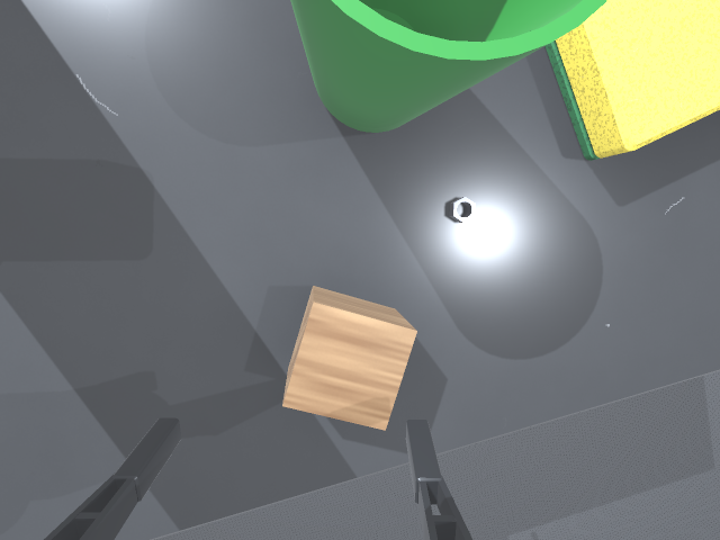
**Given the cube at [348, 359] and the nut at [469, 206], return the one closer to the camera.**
the cube

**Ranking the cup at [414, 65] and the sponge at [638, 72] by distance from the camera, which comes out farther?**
the sponge

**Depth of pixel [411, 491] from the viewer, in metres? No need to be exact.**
approx. 1.15 m

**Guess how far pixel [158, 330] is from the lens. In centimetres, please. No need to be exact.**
approx. 17 cm

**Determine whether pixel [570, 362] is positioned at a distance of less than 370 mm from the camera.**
yep

